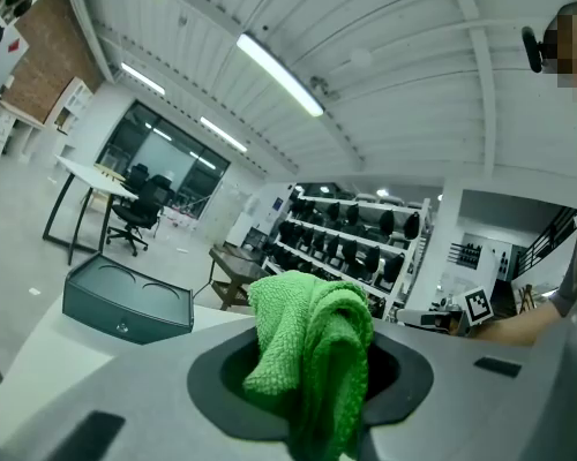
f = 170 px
Out of the spot at [336, 96] and the spot at [398, 97], the one further from the camera is the spot at [336, 96].
In camera coordinates, the spot at [279, 149] has a depth of 3.8 metres.
The distance from the camera to the spot at [374, 292] is 1.4 metres.
Out of the spot at [447, 133] and the spot at [429, 152], closest to the camera is the spot at [447, 133].
